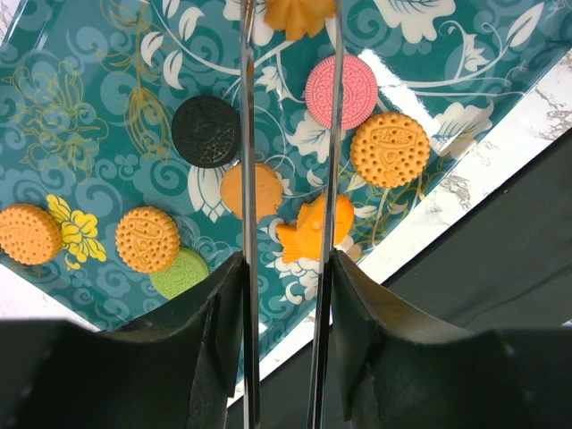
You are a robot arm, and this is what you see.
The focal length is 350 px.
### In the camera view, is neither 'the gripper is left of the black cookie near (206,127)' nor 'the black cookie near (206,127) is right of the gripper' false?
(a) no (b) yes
a

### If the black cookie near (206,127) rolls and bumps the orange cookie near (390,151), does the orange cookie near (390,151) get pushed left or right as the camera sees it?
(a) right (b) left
a

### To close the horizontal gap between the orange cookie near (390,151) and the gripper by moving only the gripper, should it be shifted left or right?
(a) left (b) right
b

